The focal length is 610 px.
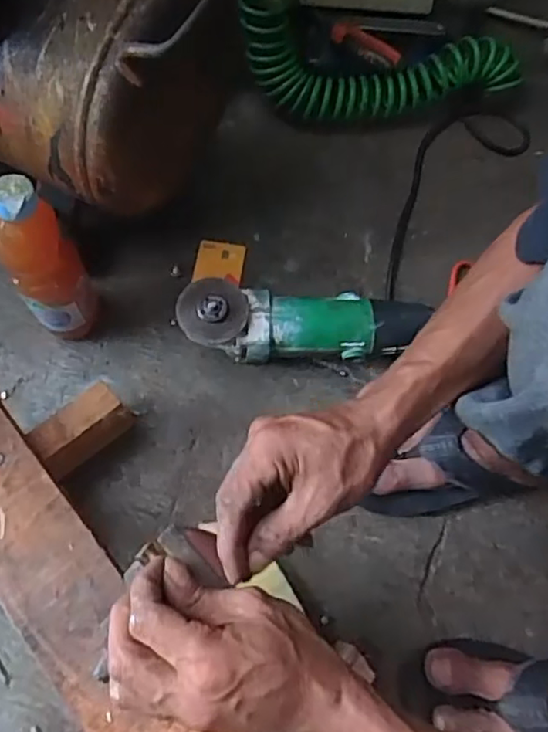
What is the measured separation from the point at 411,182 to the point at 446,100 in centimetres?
12.3

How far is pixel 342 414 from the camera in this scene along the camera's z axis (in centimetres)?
42.2

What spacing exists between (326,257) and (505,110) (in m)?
0.334

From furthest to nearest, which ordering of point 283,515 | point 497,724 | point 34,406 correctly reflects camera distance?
point 34,406 > point 497,724 > point 283,515

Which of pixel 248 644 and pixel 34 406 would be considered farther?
pixel 34 406

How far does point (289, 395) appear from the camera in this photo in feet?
2.140

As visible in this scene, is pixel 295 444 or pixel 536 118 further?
pixel 536 118

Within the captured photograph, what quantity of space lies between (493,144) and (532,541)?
475 mm

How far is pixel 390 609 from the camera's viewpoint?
600mm

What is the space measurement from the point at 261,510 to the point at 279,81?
536 millimetres

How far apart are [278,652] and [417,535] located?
0.969ft

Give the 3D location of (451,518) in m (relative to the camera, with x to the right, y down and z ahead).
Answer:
(0.169, 0.141, 0.630)

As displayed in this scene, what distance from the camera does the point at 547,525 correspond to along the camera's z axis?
0.641 meters

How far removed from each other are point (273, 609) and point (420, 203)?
21.00 inches

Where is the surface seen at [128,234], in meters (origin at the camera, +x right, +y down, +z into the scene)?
(-0.163, -0.149, 0.655)

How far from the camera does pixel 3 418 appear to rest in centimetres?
50.4

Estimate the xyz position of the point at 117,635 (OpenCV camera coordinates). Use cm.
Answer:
(-9.0, 15.0, 36.5)

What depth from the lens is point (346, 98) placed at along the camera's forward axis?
74.3cm

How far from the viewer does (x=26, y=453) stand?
0.499 metres

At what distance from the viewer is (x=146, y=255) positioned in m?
0.677

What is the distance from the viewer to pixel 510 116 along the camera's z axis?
2.594 feet

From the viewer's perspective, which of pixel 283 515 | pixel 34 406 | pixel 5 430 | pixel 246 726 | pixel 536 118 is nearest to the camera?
pixel 246 726
